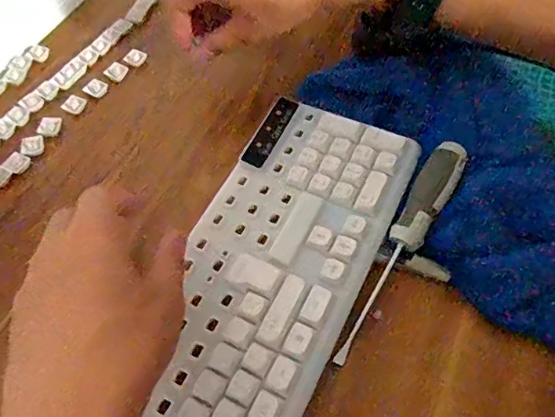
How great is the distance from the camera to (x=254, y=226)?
0.345m

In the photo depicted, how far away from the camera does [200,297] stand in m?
0.321

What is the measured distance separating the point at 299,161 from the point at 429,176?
98 millimetres

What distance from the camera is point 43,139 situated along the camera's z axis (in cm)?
41.3

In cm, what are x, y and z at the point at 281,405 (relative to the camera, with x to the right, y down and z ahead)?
(0.3, 12.0, 28.1)

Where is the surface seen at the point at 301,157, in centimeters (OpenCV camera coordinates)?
(1.9, -4.1, 36.8)

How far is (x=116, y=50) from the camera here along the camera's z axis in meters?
0.476

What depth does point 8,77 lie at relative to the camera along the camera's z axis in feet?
1.500

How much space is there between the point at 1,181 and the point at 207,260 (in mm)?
198

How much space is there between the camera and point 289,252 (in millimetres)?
327

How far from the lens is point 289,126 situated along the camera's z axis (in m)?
0.389

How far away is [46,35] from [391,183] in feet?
1.286

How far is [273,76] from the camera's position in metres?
0.399

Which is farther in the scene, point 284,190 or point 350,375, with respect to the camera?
point 284,190

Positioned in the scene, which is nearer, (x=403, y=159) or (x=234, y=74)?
(x=403, y=159)

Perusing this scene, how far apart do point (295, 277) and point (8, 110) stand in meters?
0.317

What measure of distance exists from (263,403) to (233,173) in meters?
0.172

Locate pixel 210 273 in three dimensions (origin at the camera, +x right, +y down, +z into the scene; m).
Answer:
(-0.048, 0.047, 0.330)

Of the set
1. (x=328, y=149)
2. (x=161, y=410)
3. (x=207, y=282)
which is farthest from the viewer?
(x=328, y=149)

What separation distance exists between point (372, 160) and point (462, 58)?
9.8 cm

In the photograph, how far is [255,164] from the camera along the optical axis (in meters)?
0.370

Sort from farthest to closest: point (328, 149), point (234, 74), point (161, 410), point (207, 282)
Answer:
1. point (234, 74)
2. point (328, 149)
3. point (207, 282)
4. point (161, 410)

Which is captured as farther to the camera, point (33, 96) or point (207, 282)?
point (33, 96)
